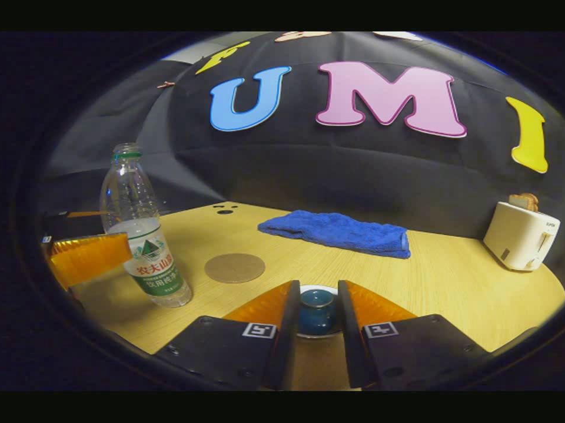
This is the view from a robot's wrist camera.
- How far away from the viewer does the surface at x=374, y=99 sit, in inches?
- Approx. 11.7 inches
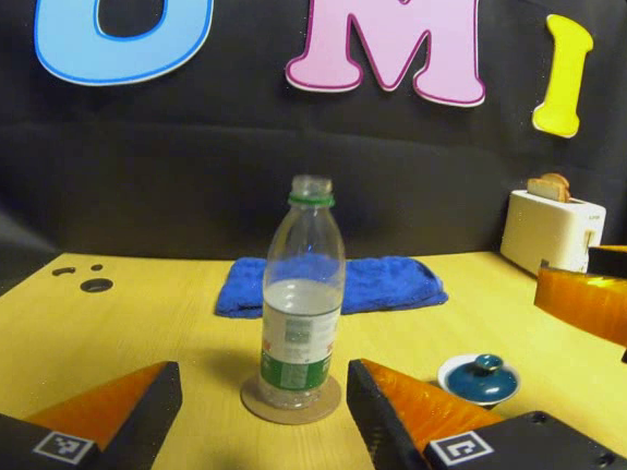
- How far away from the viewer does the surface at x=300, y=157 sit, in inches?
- Approx. 20.6 inches
